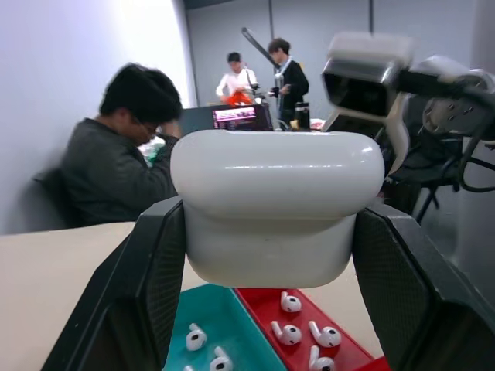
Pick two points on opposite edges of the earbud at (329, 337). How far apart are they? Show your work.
Physical span ≈ 2.8 cm
Opposite edges: (311, 331), (340, 341)
Apparent span = √((340 − 311)² + (341 − 331)²) = 31 px
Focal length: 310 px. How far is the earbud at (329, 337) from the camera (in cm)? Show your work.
Distance from the camera = focal length × physical span ÷ apparent span = 310 × 2.8 ÷ 31 = 28.0 cm
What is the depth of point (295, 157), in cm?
7.9
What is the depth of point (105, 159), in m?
0.839
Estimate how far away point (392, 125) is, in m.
0.202
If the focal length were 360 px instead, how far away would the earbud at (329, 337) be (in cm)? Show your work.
Distance from the camera = focal length × physical span ÷ apparent span = 360 × 2.8 ÷ 31 = 32.5 cm
